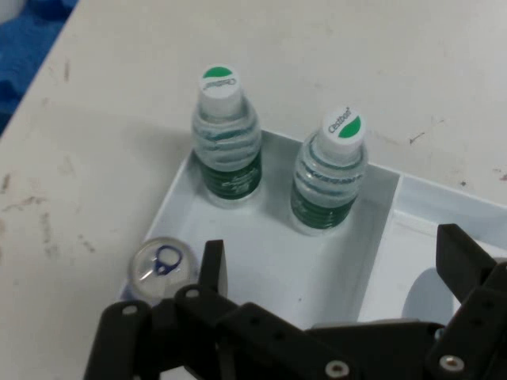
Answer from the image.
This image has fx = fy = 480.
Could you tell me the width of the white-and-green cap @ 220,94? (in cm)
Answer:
3.0 cm
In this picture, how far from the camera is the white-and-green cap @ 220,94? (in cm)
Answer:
34.1 cm
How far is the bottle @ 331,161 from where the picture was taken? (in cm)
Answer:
35.3 cm
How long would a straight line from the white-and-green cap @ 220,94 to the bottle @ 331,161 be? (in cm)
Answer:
9.4 cm
